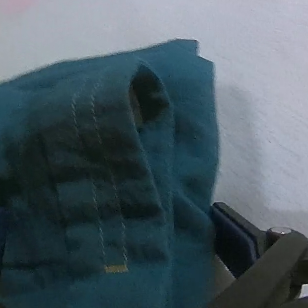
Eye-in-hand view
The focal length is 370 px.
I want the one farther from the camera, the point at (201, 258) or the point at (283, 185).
the point at (283, 185)
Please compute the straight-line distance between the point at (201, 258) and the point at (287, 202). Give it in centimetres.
4 centimeters
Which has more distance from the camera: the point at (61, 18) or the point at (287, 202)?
the point at (61, 18)
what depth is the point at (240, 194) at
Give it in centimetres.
15 centimeters
